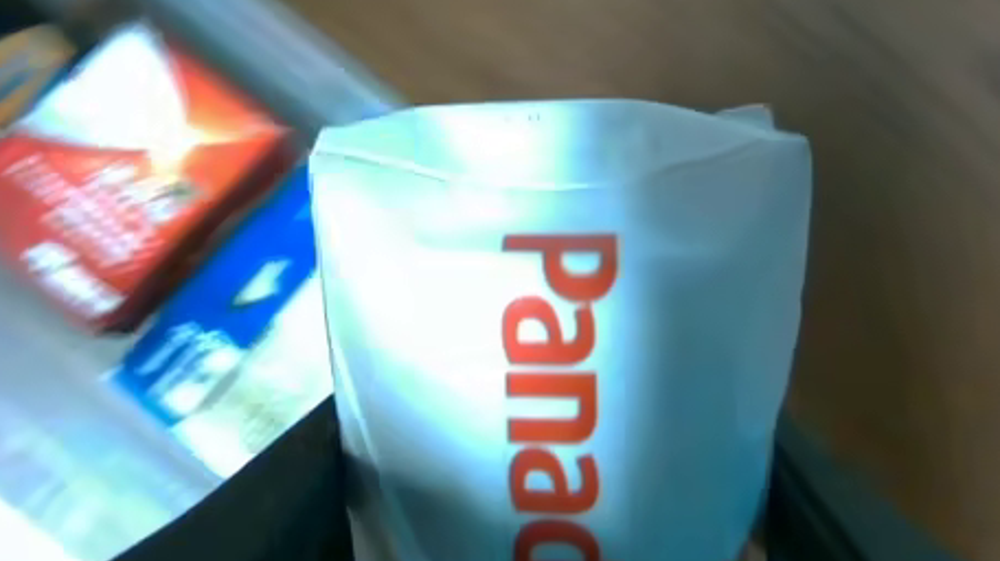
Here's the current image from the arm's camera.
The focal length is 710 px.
Please work out how wide the red cardboard box is.
[A] 295 mm
[B] 86 mm
[C] 159 mm
[D] 545 mm
B
